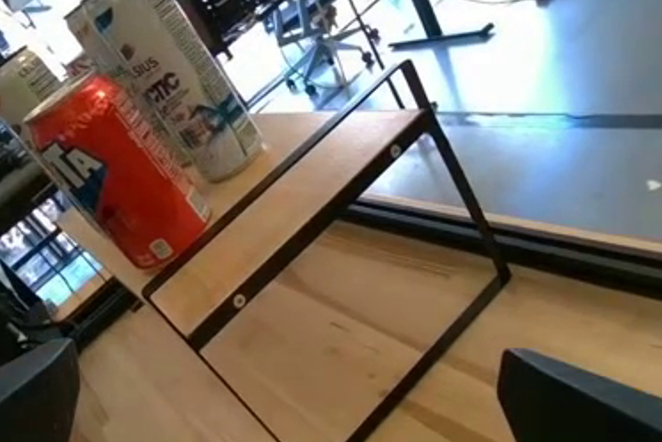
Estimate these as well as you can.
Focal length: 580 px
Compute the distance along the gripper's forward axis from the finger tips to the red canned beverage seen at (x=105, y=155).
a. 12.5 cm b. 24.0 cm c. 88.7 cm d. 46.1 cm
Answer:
b
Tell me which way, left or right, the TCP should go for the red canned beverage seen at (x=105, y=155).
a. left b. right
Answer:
a
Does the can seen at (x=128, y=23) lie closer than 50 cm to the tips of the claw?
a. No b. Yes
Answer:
b
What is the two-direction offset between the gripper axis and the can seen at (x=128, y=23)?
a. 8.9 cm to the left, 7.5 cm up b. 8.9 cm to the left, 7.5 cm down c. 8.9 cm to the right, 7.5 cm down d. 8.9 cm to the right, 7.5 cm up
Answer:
a
